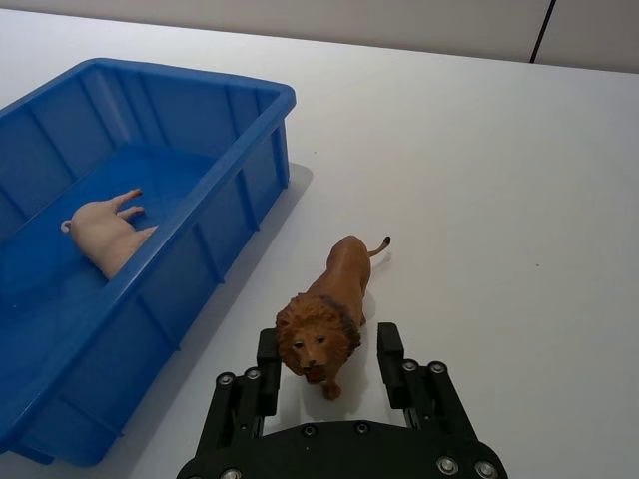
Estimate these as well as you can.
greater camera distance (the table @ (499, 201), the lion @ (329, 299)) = The table
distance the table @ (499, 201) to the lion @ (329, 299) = 7.1 in
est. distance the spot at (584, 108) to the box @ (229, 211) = 13.1 in
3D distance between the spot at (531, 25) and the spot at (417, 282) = 13.1 in
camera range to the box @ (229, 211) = 8.9 in
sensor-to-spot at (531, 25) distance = 15.6 in
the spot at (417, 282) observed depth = 9.3 in
